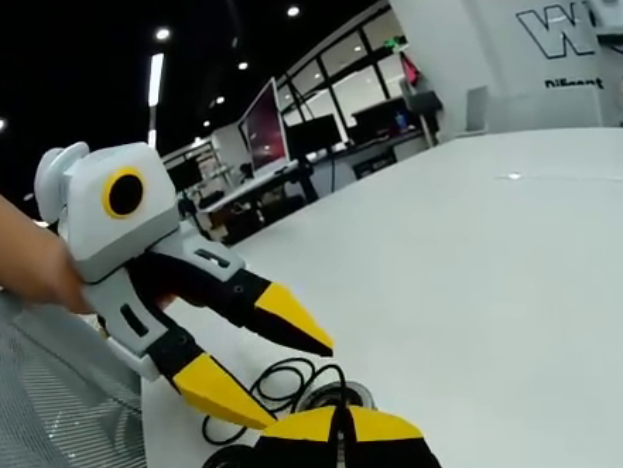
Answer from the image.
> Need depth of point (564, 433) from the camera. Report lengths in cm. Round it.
About 7 cm from the camera.
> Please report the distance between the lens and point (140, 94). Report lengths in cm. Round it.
I'd say 292 cm.
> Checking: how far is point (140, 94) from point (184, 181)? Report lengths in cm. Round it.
The distance is about 130 cm.
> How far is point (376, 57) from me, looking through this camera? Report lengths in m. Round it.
Around 3.36 m.
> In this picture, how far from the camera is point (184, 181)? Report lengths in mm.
Around 3388 mm.
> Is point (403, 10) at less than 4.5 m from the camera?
yes
